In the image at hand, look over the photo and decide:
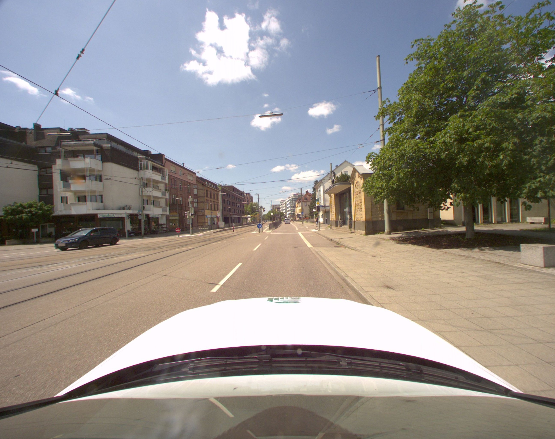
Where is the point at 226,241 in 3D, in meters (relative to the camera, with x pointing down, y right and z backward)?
(1.83, -4.36, -16.47)

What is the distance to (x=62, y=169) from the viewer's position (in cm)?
2608

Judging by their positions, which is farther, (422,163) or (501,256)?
(422,163)

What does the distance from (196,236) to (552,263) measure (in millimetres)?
26463

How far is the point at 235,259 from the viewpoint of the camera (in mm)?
8102

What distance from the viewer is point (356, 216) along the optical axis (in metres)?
17.1

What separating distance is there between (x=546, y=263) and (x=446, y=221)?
13935 mm

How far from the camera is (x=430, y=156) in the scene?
762cm

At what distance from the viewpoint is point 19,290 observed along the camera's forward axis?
5.25 m

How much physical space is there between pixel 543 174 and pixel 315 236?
14.0 meters

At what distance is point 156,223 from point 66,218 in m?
11.4

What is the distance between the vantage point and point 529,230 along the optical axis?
11.7 m

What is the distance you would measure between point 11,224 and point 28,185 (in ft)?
17.3

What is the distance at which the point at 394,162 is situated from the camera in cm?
933

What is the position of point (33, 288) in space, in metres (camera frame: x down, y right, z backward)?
(1.80, -6.43, -5.37)

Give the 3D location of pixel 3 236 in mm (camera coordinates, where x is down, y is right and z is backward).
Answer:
(2136, -32624, -24370)

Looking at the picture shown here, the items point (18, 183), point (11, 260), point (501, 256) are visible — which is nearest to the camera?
point (501, 256)

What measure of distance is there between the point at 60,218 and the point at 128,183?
9.16 metres

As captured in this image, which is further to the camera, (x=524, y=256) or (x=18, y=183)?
(x=18, y=183)

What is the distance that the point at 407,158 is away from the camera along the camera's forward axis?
8.08m

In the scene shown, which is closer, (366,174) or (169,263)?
(169,263)

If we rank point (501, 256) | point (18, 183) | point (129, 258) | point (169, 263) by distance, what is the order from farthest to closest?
1. point (18, 183)
2. point (129, 258)
3. point (169, 263)
4. point (501, 256)

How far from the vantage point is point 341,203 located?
22.8 meters
